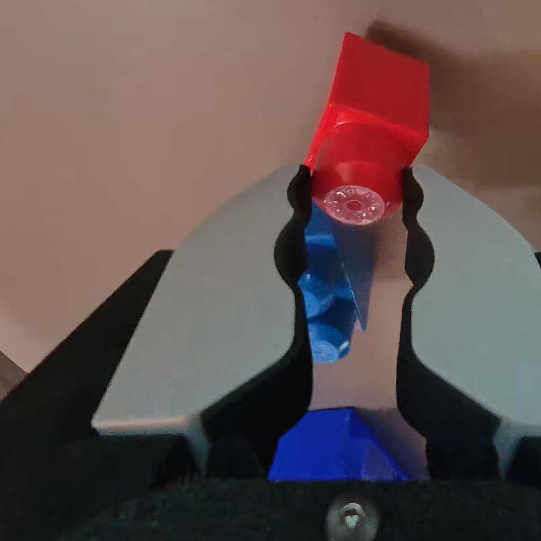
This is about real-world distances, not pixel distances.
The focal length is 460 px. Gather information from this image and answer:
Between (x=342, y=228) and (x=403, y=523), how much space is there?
0.151 meters

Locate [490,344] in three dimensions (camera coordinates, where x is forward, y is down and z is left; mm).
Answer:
(71, 12, -36)

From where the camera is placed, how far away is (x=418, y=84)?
0.135 m

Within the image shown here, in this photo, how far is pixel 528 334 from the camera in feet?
0.234

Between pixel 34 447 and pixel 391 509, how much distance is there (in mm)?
46

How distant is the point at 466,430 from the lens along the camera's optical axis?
0.066 meters

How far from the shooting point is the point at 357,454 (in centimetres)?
32.5

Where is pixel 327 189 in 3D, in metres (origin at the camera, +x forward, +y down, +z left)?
(0.128, -0.023, -0.017)

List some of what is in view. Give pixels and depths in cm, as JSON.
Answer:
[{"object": "blue block", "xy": [328, 296], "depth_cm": 18.2}, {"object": "red one-stud block", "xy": [375, 93], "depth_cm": 12.8}]

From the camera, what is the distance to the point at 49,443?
2.75 inches

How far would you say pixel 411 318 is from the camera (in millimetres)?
77

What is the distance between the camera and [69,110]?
21.8 cm

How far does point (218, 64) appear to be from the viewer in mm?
180
